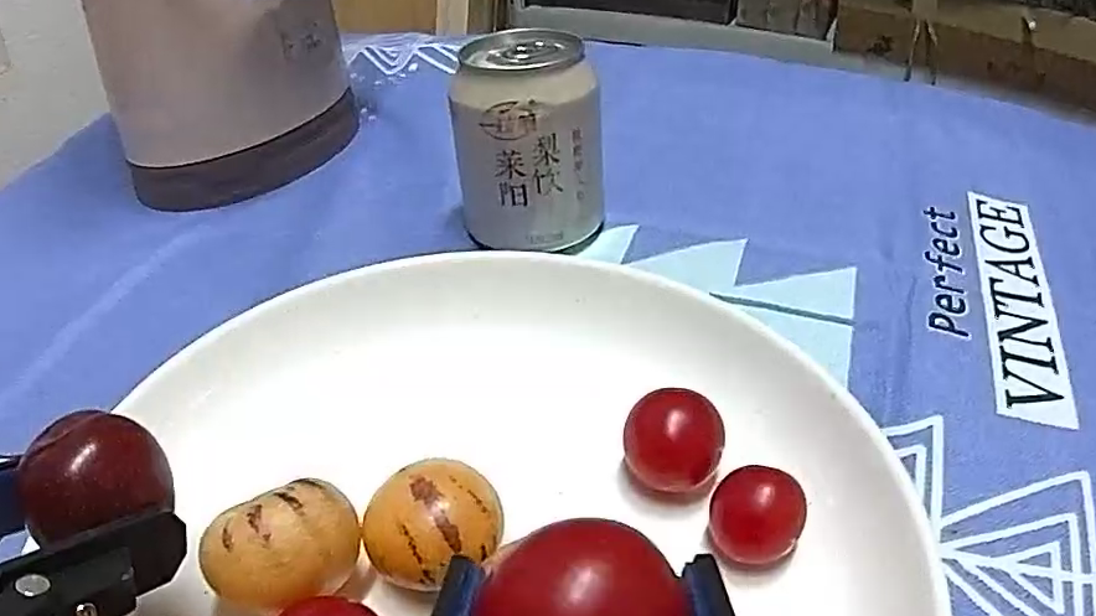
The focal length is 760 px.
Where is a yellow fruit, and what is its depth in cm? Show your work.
Location: (435, 512)
Edge pixels: (368, 554), (493, 488)
Size in the image = √((493 - 368)² + (554 - 488)²) = 141 px
True size ≈ 3.7 cm
Depth = focal length × true size / size in the image = 760 × 3.7 / 141 = 19.9 cm
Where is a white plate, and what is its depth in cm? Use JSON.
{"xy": [511, 366], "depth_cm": 26.5}
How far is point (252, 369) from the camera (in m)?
0.250
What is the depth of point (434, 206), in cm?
37.0
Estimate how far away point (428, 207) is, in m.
0.370
